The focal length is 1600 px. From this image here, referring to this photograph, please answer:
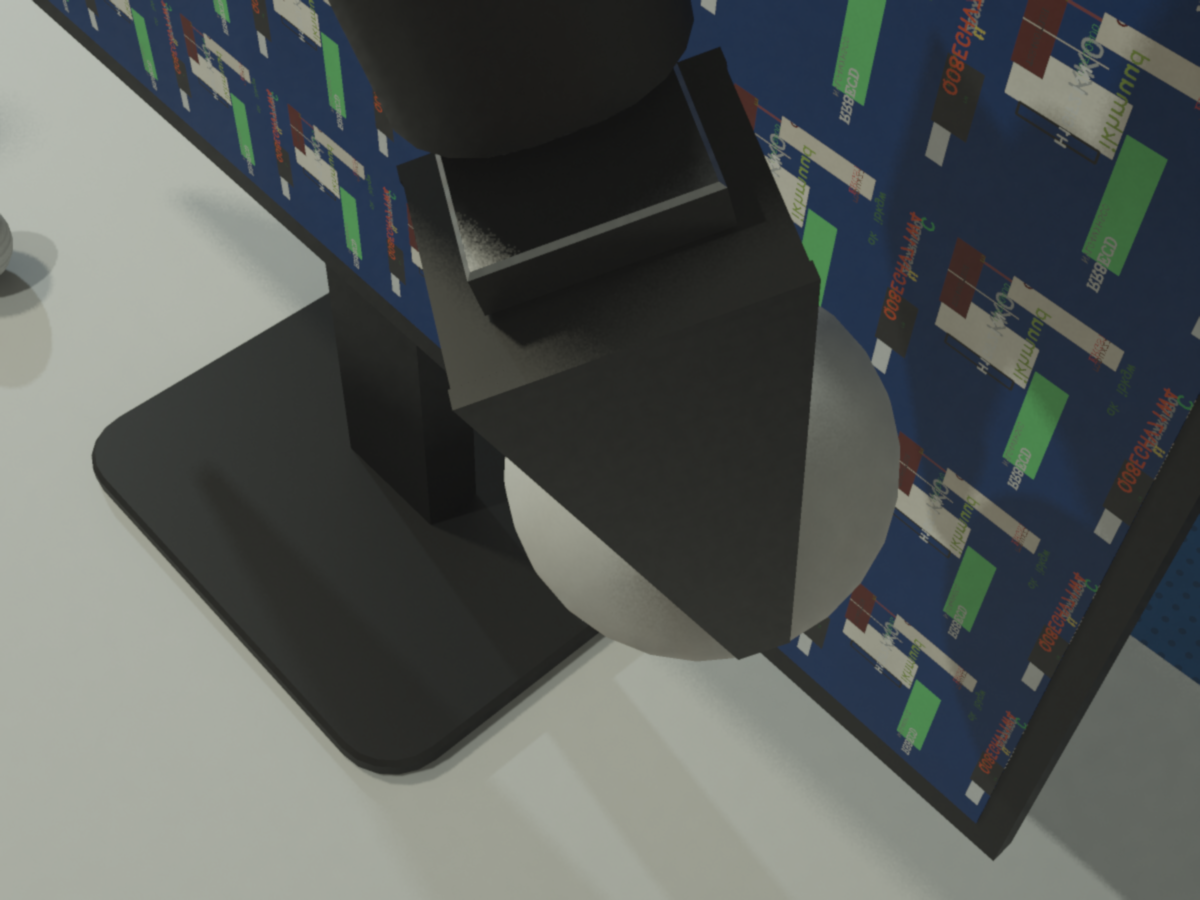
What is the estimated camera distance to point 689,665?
649 millimetres

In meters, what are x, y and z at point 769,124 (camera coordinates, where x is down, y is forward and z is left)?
(-0.071, 0.350, -0.037)

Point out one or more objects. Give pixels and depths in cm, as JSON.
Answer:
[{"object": "monitor", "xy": [925, 237], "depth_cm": 33.1}]

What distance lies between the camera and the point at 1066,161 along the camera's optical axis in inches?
11.49

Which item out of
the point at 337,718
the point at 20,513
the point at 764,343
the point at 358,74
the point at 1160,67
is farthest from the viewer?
the point at 20,513

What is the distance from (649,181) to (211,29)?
1.465ft

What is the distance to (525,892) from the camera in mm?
588

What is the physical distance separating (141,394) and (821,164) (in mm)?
461

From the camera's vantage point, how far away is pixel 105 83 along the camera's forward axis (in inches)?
33.69

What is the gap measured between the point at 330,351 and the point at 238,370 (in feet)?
0.138

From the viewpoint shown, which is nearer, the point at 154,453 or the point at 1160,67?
the point at 1160,67

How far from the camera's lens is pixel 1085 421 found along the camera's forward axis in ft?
1.066

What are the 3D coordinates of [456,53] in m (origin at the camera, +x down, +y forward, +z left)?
(-0.033, 0.131, 0.012)

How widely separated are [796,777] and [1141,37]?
1.330 feet

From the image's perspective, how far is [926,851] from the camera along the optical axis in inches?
23.76

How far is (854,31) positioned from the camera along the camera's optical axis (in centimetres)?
31.5

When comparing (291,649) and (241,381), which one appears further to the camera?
(241,381)

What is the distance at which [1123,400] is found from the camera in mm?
313
